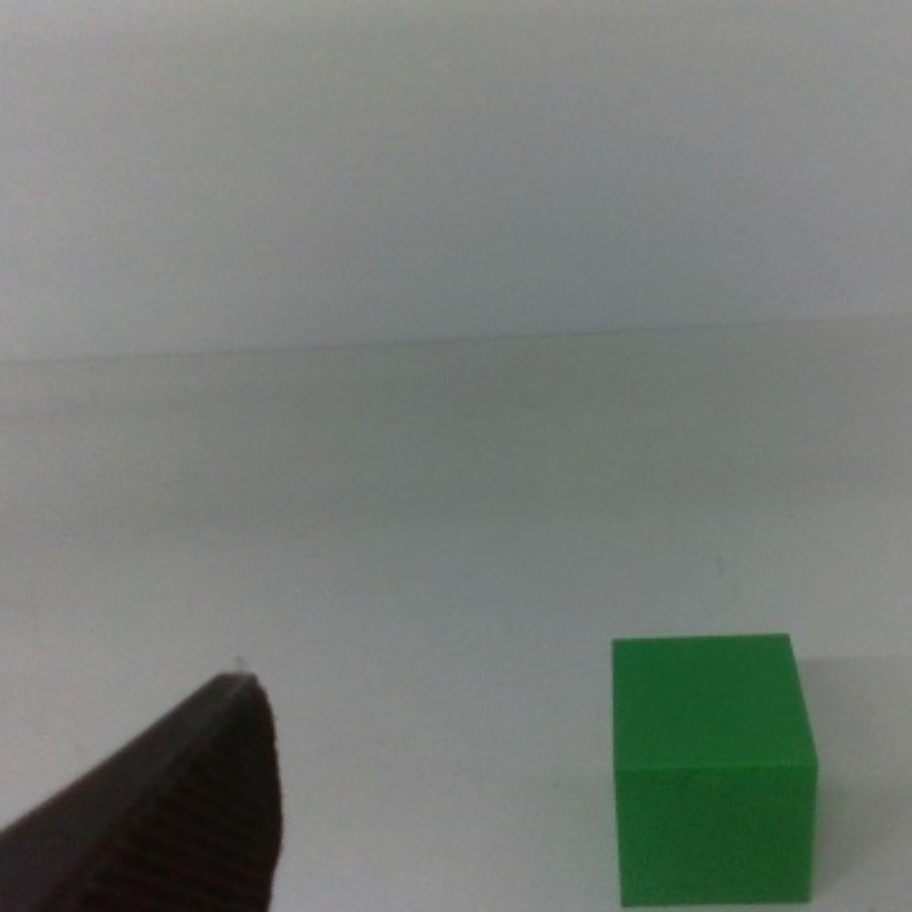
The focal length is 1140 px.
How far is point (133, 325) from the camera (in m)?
0.65
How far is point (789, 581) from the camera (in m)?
0.45
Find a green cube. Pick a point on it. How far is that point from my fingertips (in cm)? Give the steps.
Where the fingertips would meet: at (626, 758), depth ~ 11.9 cm
Green cube: at (715, 763), depth ~ 28.6 cm
Forward = object depth - fingertip depth = 28.6 - 11.9 = 16.7 cm
Right of the fingertips ~ 3.1 cm
Down from the fingertips ~ 4.6 cm
Distance = sqrt(forward**2 + right**2 + down**2) = sqrt(16.7**2 + 3.1**2 + 4.6**2) = 17.6 cm
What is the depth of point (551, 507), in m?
0.50
